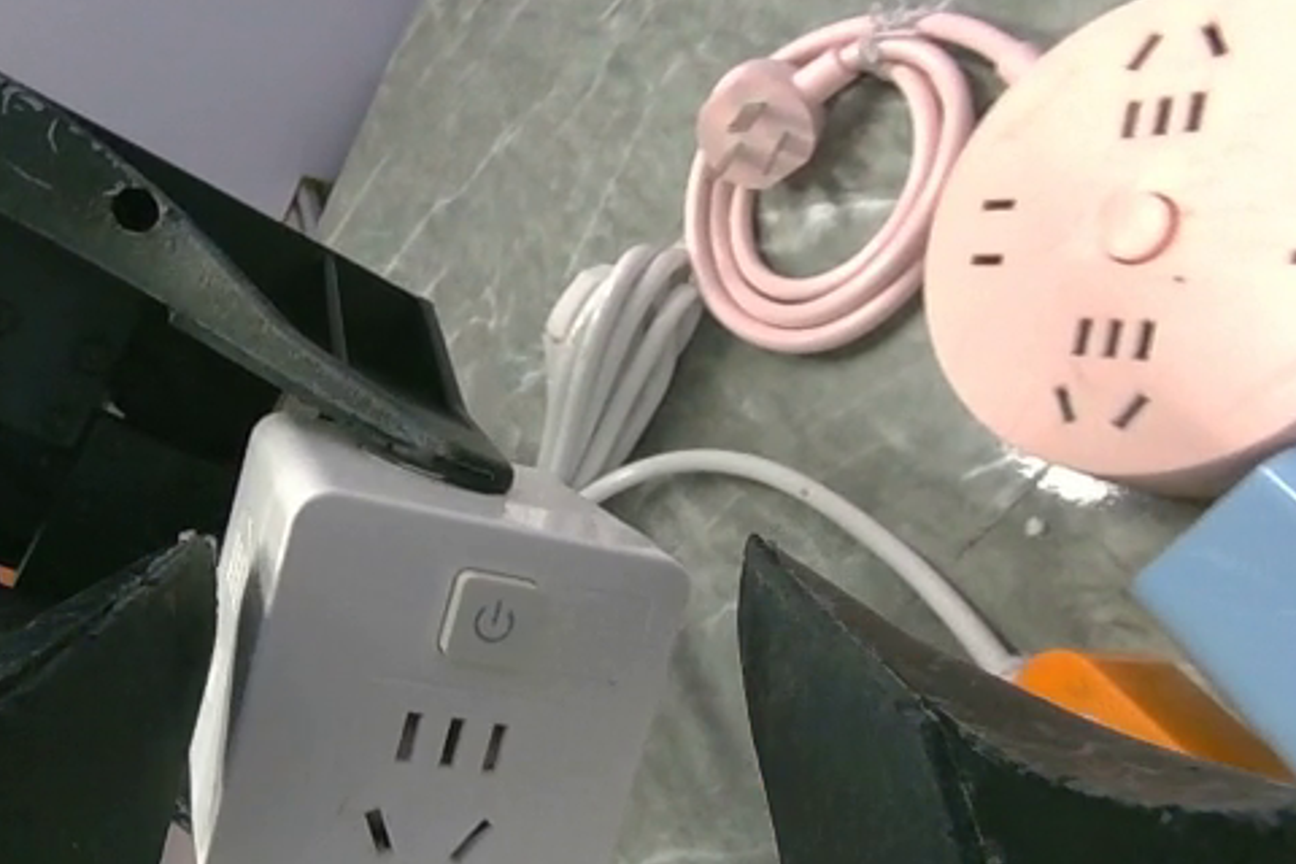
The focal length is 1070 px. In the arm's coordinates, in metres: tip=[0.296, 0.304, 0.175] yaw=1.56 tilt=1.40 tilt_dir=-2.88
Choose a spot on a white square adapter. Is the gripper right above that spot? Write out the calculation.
White square adapter: pixel (438, 687)
Spot straight below the gripper: (470, 562)
Gap right in the picture ≈ 0.000 m
Gap up in the picture ≈ -0.018 m
Picture right, in the arm's axes = (cos(yaw), sin(yaw)) = (cos(1.56), sin(1.56)) = (0.011, 1.000)
Picture up, in the arm's axes = (-sin(yaw), cos(yaw)) = (-1.000, 0.011)
Move = gap right × picture right + gap up × picture up = 0.000 × (0.011, 1.000) + (-0.018) × (-1.000, 0.011) = (0.018, 0.000) m
Target = tip + move = (0.296, 0.304) + (0.018, 0.000) = (0.314, 0.304) m
Distance to move = √(0.018² + 0.000²) = 0.018 m
Lined up (within 0.02 m)? 0.018 < 0.02, so yes
